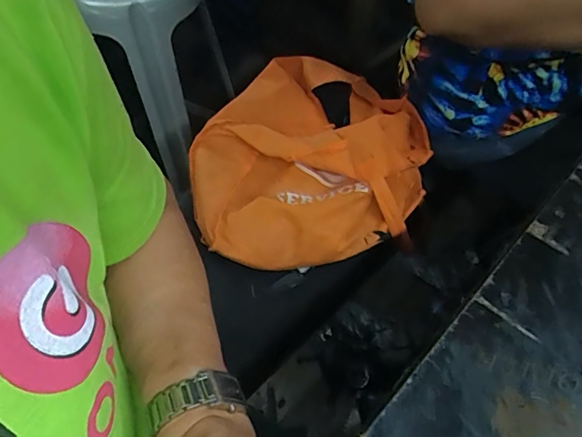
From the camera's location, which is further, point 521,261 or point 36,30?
point 521,261

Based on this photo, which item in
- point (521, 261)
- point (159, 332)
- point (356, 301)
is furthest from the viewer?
point (356, 301)

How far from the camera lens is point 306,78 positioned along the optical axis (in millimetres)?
715

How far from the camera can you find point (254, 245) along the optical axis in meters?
0.565

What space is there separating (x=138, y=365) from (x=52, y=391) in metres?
0.090

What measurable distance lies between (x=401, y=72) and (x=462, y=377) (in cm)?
51.3

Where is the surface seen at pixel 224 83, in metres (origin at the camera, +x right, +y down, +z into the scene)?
(-0.193, -0.389, 1.331)

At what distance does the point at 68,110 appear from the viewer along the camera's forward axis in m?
0.186

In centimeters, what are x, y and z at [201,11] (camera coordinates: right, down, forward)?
(-22.7, -52.3, 117.0)

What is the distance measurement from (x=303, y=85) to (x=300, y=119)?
0.070 metres

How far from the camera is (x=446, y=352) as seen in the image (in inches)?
12.46

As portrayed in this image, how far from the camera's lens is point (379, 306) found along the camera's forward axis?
108.9cm

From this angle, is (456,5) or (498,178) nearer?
(456,5)

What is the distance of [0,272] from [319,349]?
965 mm

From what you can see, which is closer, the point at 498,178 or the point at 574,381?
the point at 574,381

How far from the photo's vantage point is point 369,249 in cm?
59.4

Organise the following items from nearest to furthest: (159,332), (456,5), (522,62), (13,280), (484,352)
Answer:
(13,280) → (159,332) → (484,352) → (456,5) → (522,62)

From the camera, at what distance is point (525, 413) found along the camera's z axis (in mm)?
296

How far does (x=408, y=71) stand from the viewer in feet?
2.174

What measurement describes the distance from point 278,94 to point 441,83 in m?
0.241

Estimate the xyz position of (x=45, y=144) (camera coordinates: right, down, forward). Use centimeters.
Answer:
(-9.6, -2.9, 18.0)

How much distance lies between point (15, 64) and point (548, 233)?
0.375 m

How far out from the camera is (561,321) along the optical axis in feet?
1.084
